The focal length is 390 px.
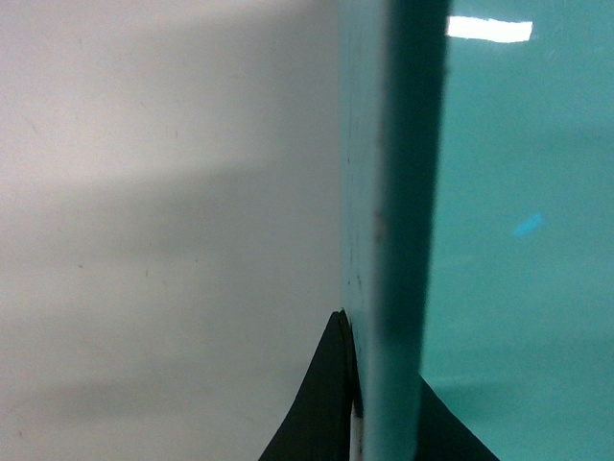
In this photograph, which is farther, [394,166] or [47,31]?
[47,31]

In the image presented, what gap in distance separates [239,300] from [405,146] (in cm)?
9.5

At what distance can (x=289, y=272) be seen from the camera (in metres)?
0.146

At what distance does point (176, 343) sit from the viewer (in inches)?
6.02

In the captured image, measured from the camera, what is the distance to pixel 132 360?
15.5 cm

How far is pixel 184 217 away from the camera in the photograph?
5.63 inches

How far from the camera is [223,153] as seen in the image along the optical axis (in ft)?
0.452

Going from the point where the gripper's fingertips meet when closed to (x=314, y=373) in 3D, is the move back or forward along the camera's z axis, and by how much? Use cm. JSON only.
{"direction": "back", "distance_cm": 2.4}

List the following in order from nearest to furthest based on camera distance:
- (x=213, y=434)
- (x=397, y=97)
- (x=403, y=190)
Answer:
(x=397, y=97) < (x=403, y=190) < (x=213, y=434)

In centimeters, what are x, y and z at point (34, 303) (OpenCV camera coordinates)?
(-11.0, 2.5, 15.0)

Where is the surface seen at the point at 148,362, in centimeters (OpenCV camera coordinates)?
(-6.7, 4.9, 15.5)

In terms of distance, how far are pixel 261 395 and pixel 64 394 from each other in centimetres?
8.1

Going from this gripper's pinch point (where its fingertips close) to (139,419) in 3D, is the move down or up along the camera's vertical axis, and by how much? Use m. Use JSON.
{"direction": "down", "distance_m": 0.053}

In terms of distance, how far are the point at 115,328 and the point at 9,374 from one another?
0.159 feet

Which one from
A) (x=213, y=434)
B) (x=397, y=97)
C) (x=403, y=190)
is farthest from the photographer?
(x=213, y=434)

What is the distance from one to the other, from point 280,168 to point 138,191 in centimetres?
5.3

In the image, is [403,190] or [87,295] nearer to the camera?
[403,190]

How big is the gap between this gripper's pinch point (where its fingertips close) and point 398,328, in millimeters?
21

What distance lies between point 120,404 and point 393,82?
0.164 meters

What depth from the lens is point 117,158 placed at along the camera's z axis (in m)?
0.138

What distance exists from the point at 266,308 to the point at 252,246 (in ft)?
0.082

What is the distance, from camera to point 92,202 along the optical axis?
142 mm

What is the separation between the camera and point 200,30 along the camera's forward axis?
0.422 feet

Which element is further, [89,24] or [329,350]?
[89,24]

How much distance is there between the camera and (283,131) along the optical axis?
135 mm

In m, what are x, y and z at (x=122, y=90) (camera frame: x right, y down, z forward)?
(-0.067, -0.051, 0.133)

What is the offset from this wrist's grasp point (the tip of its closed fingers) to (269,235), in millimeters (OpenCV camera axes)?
(-26, -24, 44)
